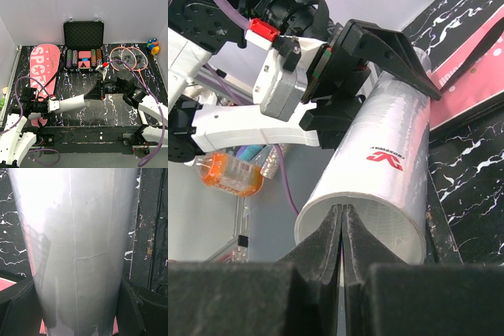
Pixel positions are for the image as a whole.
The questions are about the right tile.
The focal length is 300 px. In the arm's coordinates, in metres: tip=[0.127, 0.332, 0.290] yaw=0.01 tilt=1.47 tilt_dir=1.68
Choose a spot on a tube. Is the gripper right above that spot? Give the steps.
Tube: at (388, 175)
Spot straight below the gripper: (342, 211)
Offset right in the picture ≈ 0.022 m
Offset up in the picture ≈ 0.017 m
Picture right, in the arm's axes = (cos(yaw), sin(yaw)) = (cos(0.01), sin(0.01)) = (1.000, 0.010)
Picture up, in the arm's axes = (-sin(yaw), cos(yaw)) = (-0.010, 1.000)
Move = offset right × picture right + offset up × picture up = 0.022 × (1.000, 0.010) + 0.017 × (-0.010, 1.000) = (0.022, 0.017) m
Goal = tip + move = (0.127, 0.332) + (0.022, 0.017) = (0.149, 0.349) m
Length of the move = √(0.022² + 0.017²) = 0.028 m
Lined up (within 0.02 m)? 0.028 ≥ 0.02, so no
